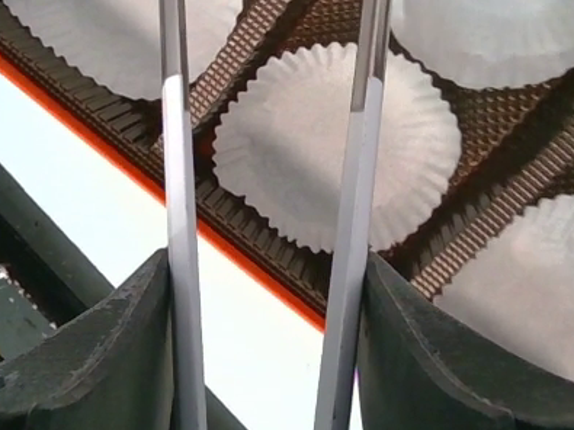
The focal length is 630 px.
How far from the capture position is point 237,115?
0.787 feet

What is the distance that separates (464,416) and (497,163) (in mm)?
177

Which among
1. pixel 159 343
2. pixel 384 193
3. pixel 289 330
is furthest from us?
pixel 289 330

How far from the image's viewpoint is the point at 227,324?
11.80 inches

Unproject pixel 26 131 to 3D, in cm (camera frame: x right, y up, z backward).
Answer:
(-12.0, 3.9, -28.4)

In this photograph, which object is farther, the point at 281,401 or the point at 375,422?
the point at 281,401

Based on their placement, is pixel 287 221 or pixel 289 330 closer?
pixel 287 221

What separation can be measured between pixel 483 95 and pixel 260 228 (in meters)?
0.098

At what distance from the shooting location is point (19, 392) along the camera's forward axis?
0.227ft

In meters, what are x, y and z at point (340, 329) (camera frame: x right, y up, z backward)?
(0.011, -0.024, -0.132)

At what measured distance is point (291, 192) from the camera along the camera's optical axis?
0.253 m

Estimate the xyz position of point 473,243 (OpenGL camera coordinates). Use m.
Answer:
(0.065, -0.010, -0.220)

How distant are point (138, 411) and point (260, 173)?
16.0cm

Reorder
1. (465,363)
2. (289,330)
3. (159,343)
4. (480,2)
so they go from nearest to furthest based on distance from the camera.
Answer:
(465,363)
(159,343)
(480,2)
(289,330)

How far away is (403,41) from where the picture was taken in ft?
0.753

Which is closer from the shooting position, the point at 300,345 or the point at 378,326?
the point at 378,326

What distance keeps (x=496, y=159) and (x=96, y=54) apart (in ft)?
0.526

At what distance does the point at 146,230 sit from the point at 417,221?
0.411ft

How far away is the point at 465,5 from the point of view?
227mm

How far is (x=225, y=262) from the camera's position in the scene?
11.40 inches

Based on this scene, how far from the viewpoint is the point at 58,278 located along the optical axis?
0.316 metres

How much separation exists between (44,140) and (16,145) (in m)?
0.015

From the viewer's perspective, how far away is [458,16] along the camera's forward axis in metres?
0.228
